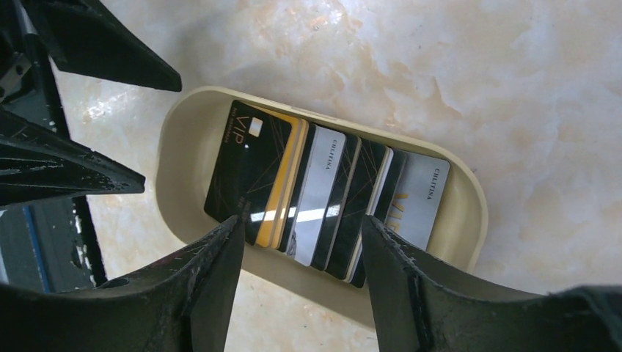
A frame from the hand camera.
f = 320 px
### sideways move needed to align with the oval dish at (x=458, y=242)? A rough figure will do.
From here, 4 in to the right.

